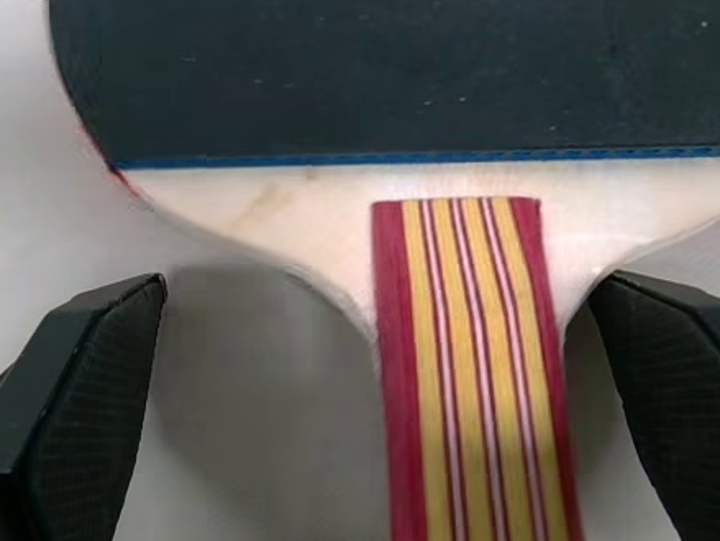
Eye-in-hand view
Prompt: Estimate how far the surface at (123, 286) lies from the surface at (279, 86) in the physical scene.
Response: 3.8 cm

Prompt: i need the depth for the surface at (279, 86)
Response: 9.8 cm

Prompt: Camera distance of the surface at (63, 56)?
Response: 9.6 cm

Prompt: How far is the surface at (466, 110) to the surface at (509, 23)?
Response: 1.8 cm

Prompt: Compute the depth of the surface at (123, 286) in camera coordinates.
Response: 8.7 cm

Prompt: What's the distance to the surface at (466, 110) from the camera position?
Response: 10.0 cm

